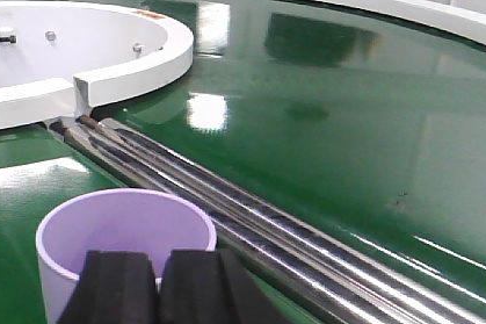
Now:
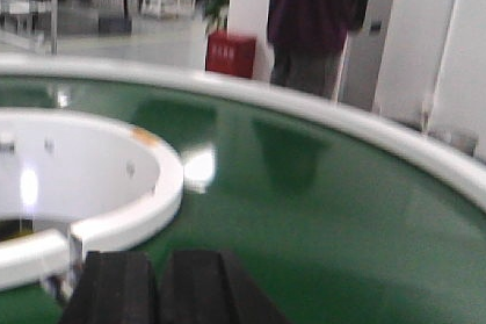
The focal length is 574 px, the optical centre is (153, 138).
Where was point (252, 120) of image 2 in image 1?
[265, 8]
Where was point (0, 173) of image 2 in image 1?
[3, 69]
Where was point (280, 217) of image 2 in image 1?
[297, 73]
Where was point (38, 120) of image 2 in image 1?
[37, 5]
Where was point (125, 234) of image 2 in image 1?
[134, 82]
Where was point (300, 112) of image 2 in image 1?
out of view
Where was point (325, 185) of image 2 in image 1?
[343, 49]
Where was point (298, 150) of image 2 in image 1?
[313, 26]
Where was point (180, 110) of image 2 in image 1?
[186, 3]
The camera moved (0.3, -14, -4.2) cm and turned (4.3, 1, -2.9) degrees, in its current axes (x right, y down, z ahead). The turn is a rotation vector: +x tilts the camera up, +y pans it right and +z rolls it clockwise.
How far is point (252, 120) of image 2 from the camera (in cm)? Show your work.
Match in image 1: (265, 8)
Lens distortion: small
Without the rotation = (265, 8) rotated by (-4.3, -1, 2.9) degrees = (258, 58)
Disparity in y = 58 - 120 = -62 px
Pixels from centre = 58 - 138 = -80 px
Depth = (focal length × move down - pixels from centre × move ahead) / disparity = (574 × (-14) - (-80) × (-4.2)) / (-62) = (-8036 - 336) / (-62) = -8372 / (-62) = 135.0 cm
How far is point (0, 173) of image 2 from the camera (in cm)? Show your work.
Match in image 1: (3, 69)
Lens distortion: small
Without the rotation = (3, 69) rotated by (-4.3, -1, 2.9) degrees = (-4, 104)
Disparity in y = 104 - 173 = -69 px
Pixels from centre = 104 - 138 = -34 px
Depth = (focal length × move down - pixels from centre × move ahead) / disparity = (574 × (-14) - (-34) × (-4.2)) / (-69) = (-8036 - 142.8) / (-69) = -8178.8 / (-69) = 118.5 cm
